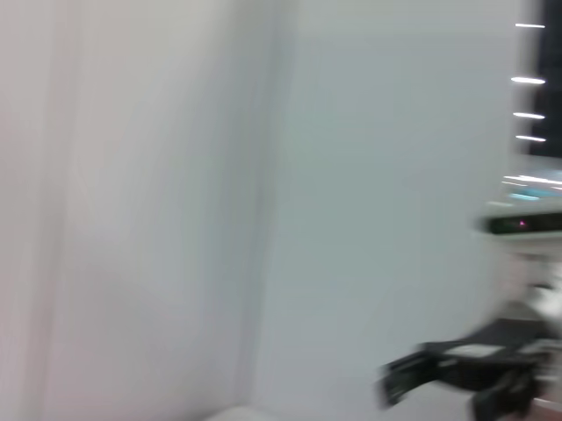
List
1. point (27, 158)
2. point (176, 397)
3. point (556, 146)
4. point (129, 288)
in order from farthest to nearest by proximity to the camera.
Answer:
point (556, 146) > point (176, 397) > point (129, 288) > point (27, 158)

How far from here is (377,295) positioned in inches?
33.99

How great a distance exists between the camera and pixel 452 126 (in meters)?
0.809

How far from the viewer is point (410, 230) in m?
0.838

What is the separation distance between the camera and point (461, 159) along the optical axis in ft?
2.635

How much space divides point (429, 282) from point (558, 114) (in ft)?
15.858

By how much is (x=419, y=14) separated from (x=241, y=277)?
520mm

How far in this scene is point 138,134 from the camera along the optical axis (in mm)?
727

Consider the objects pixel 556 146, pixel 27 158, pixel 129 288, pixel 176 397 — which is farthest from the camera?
pixel 556 146

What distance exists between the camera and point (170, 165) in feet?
2.557

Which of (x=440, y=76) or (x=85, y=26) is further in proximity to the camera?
(x=440, y=76)

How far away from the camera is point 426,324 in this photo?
32.46 inches

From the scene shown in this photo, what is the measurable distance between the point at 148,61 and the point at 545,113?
16.948 feet

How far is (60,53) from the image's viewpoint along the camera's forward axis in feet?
2.049

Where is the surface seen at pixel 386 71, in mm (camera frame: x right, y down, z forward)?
(178, -226, 857)

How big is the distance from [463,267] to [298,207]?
288 mm

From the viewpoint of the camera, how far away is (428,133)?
0.826 metres

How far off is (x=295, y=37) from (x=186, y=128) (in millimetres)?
283

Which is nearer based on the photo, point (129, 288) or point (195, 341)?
point (129, 288)

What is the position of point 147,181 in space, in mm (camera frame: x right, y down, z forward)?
(-178, -45, 752)

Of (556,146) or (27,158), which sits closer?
(27,158)

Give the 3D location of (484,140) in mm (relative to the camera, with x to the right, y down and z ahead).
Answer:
(306, -106, 789)

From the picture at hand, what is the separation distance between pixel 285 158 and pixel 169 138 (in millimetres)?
244
